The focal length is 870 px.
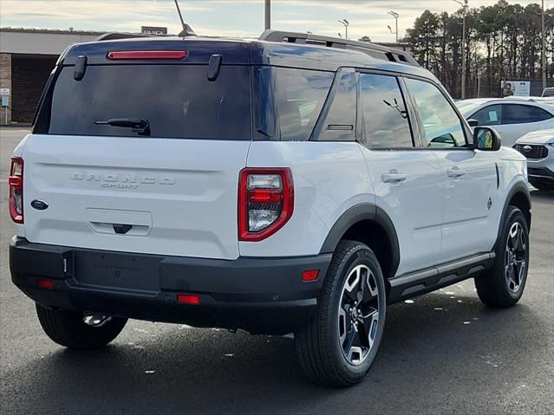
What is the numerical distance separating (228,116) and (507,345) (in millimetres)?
2731

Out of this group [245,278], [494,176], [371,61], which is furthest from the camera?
[494,176]

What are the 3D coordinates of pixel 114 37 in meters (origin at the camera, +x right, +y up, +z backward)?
(-0.99, 1.04, -5.32)

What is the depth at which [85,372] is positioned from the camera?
516 cm

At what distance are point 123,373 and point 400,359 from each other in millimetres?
1737

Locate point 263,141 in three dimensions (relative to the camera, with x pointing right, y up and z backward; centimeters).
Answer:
(-7, 33, -437)

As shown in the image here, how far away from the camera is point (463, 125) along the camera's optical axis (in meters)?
6.48

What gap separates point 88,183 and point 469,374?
251 cm

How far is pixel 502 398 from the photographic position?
480cm

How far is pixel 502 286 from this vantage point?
6882 mm

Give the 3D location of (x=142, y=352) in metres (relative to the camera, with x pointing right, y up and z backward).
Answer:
(-0.87, -0.94, -5.61)

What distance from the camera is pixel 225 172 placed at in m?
4.31

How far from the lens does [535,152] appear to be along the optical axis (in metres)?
15.9

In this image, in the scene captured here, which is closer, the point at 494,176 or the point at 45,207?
the point at 45,207

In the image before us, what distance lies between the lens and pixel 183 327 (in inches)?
246

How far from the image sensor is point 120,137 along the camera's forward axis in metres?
4.64

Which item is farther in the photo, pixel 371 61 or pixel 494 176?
pixel 494 176

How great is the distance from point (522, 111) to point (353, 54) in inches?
551

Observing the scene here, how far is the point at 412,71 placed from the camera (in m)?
5.96

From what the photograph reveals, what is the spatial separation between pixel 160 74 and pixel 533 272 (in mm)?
5218

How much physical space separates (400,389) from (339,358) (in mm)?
445

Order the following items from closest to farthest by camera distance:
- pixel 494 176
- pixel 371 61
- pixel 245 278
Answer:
pixel 245 278
pixel 371 61
pixel 494 176

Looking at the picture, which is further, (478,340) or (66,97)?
(478,340)
